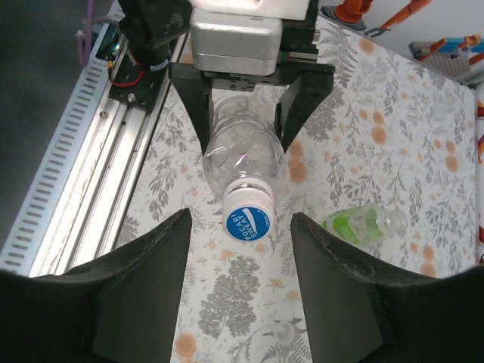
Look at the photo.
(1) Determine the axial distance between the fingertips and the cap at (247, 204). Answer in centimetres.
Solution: 1.2 cm
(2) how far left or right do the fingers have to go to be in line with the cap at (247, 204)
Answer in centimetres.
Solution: Right: 0.4 cm
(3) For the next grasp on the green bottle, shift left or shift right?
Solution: Right
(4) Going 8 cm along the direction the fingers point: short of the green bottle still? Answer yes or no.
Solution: Yes
